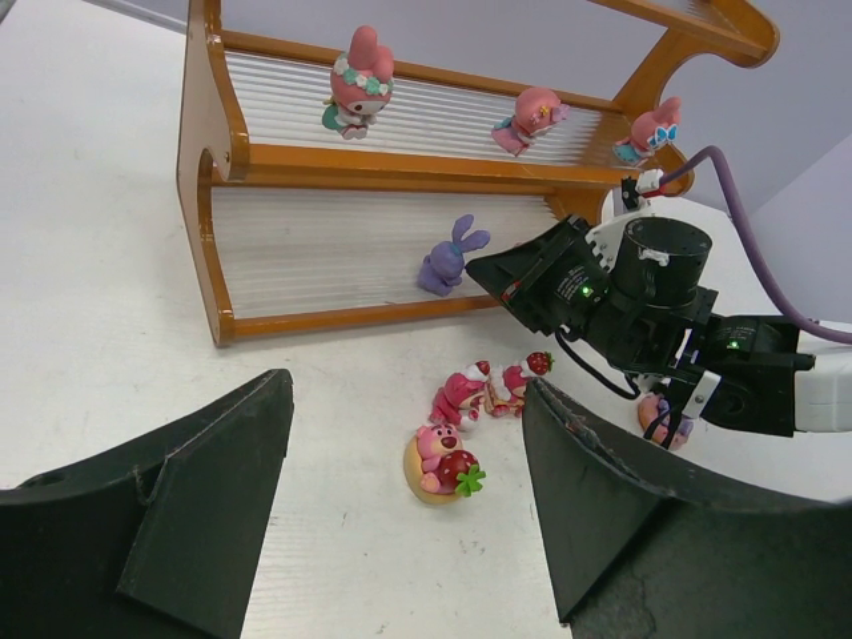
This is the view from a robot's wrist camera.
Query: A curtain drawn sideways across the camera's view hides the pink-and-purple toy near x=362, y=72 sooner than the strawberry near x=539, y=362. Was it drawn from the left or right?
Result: Left
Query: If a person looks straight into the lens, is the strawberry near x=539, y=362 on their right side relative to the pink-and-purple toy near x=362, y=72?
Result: No
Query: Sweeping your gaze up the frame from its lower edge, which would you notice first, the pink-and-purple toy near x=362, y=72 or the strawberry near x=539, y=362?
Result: The strawberry
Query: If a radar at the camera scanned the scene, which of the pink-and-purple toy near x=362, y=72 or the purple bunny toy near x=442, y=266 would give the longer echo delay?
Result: The purple bunny toy
